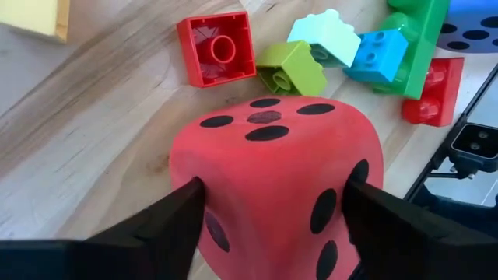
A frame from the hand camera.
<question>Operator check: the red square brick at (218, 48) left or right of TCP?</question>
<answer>Left.</answer>
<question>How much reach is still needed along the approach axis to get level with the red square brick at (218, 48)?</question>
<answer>Roughly 1.6in.</answer>
